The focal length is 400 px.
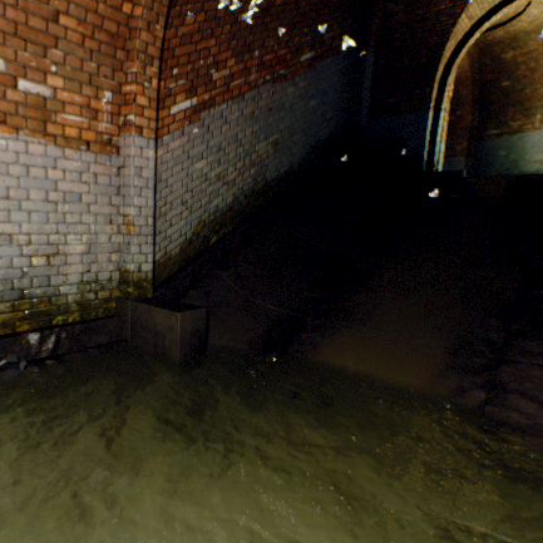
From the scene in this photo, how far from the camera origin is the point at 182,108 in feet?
14.3

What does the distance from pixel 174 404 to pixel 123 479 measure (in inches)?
36.2

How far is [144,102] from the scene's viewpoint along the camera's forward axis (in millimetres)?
3679

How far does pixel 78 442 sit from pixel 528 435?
291 cm

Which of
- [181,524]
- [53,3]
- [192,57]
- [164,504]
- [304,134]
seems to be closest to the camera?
[181,524]

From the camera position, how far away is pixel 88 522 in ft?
6.83

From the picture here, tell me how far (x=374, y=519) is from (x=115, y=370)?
2.35 meters

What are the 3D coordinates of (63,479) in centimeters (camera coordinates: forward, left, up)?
(223, 126, -126)

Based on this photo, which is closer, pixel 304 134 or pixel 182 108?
pixel 182 108

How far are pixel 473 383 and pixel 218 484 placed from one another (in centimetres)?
206

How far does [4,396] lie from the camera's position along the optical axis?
105 inches

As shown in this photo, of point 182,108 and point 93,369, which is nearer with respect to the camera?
point 93,369

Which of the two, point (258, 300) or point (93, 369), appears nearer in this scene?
point (93, 369)

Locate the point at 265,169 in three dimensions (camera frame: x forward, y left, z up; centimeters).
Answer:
(578, 13, 143)

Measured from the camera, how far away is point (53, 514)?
2.04 m

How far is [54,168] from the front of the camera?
10.7 feet

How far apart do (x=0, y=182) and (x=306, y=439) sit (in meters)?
3.08

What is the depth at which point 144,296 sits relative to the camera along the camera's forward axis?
13.0 ft

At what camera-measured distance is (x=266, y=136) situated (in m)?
5.71

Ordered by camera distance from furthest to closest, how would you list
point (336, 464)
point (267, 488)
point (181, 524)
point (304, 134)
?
point (304, 134)
point (336, 464)
point (267, 488)
point (181, 524)

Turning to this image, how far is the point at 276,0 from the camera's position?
5308 millimetres

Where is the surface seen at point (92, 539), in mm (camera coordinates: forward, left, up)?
(1913, 929, -1386)

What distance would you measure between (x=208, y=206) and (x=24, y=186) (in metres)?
2.21
